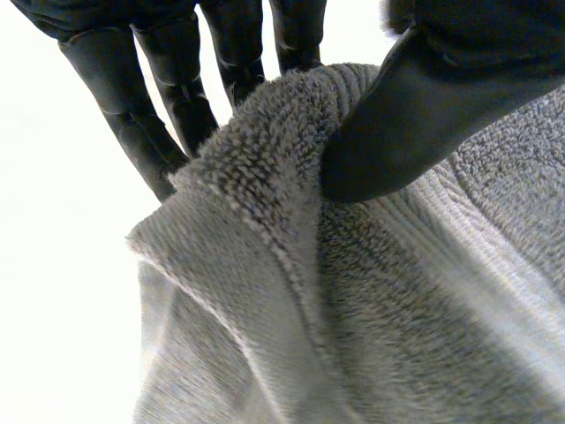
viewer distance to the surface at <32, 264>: 62.6cm
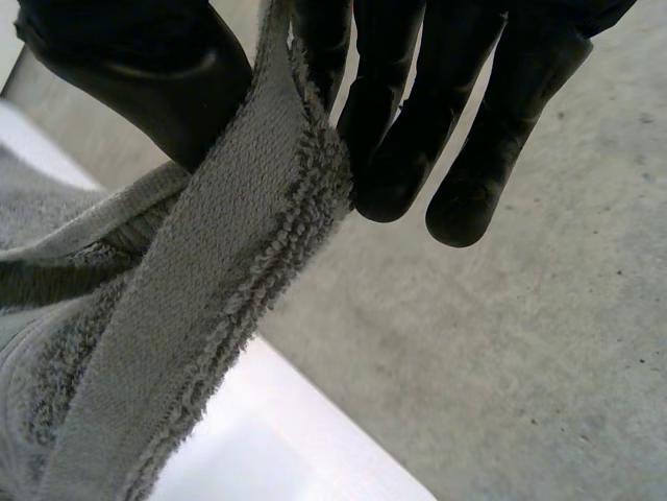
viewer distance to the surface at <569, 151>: 60.4cm
